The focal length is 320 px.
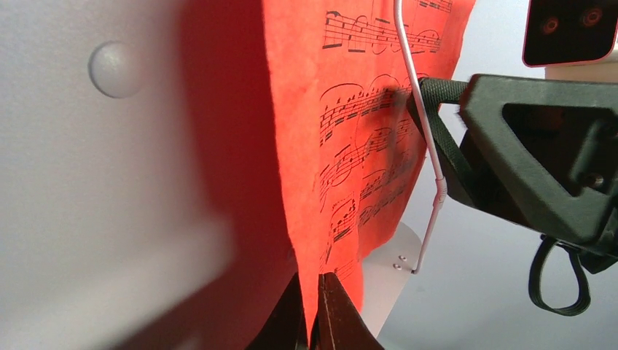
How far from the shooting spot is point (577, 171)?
130 millimetres

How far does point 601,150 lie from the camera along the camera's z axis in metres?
0.129

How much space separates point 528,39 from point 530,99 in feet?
0.284

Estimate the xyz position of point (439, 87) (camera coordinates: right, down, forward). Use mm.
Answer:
(55, -37, 135)

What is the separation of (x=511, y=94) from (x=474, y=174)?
52mm

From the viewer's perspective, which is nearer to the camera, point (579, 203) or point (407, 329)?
point (579, 203)

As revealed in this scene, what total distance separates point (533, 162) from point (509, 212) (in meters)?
0.040

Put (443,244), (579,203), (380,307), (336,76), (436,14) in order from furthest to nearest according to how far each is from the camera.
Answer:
(443,244), (380,307), (436,14), (579,203), (336,76)

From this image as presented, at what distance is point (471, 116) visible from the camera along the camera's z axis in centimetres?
11.5

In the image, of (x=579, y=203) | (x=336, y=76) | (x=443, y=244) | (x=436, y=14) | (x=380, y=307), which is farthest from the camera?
(x=443, y=244)

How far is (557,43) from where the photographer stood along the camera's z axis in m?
0.165

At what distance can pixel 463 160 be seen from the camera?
15.2 centimetres

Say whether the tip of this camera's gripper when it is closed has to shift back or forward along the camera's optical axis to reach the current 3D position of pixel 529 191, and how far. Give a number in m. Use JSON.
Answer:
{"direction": "forward", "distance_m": 0.028}

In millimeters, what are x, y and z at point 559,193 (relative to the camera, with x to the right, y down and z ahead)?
(99, 8, 124)

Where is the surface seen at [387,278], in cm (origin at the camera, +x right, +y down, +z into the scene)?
(5.0, 6.8, 20.6)

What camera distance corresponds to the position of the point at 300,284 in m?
0.074

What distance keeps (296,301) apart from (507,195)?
0.131 m

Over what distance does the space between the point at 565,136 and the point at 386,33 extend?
0.298 ft

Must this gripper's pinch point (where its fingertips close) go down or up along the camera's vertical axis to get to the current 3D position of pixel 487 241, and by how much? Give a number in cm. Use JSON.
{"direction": "down", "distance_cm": 9.5}

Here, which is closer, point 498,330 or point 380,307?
point 380,307

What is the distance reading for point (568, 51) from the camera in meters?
0.161

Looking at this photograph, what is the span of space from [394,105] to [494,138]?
0.155 ft

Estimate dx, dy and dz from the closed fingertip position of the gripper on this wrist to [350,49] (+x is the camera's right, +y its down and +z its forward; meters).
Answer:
(0.011, -0.074, 0.005)

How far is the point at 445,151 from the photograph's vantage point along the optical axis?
0.481 ft

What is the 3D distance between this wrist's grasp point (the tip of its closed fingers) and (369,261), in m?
0.126

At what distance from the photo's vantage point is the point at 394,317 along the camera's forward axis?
732mm
